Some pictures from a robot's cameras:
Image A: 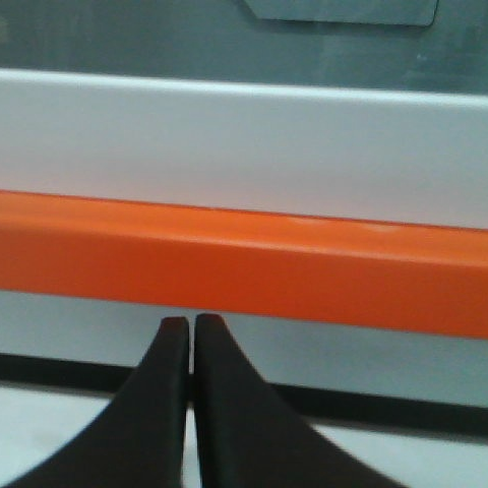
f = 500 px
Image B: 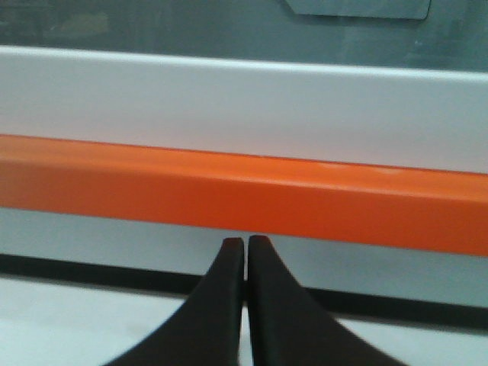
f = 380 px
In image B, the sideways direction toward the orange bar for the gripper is right.
